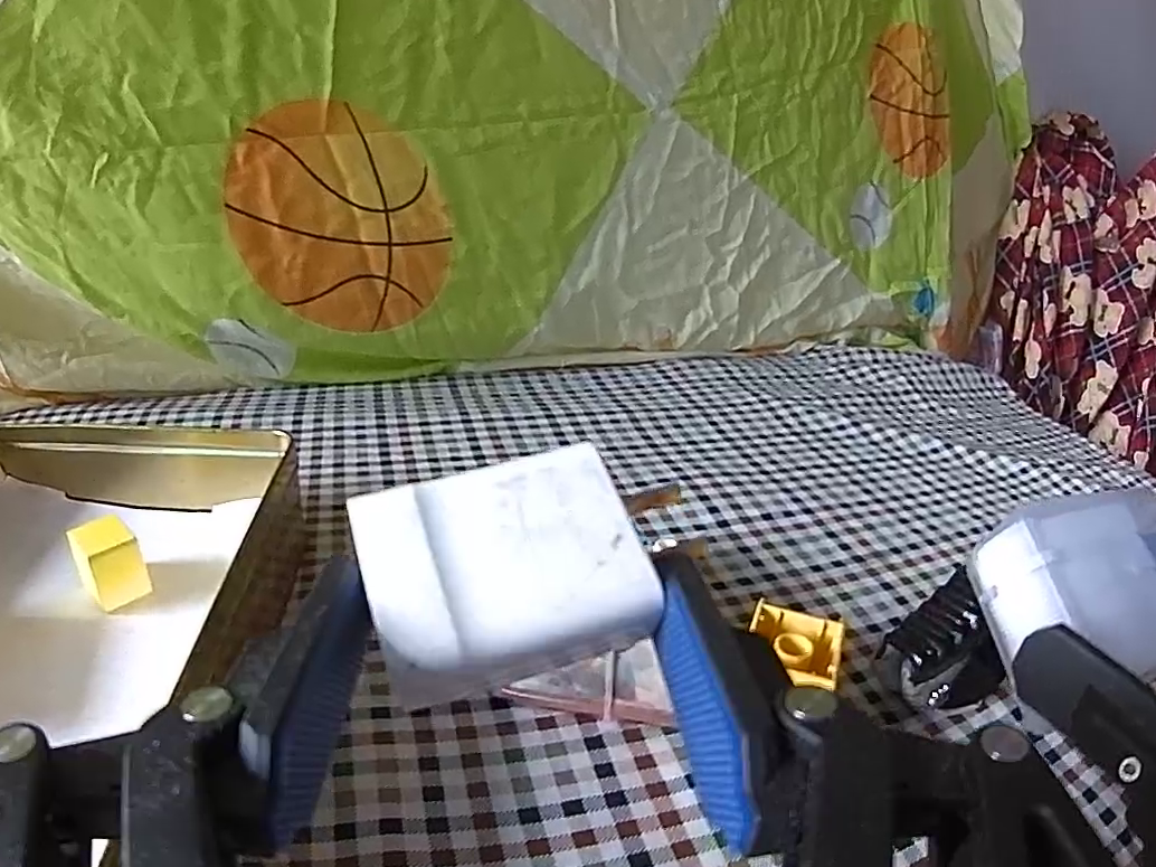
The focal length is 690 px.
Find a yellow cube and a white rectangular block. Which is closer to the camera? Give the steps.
Yellow cube: at (109, 559), depth ≈ 23.6 cm
White rectangular block: at (500, 574), depth ≈ 10.8 cm
Compare the depths: 10.8 < 23.6
Answer: white rectangular block
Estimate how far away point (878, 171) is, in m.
0.562
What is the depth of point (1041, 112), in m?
0.640
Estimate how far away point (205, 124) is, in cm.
37.9
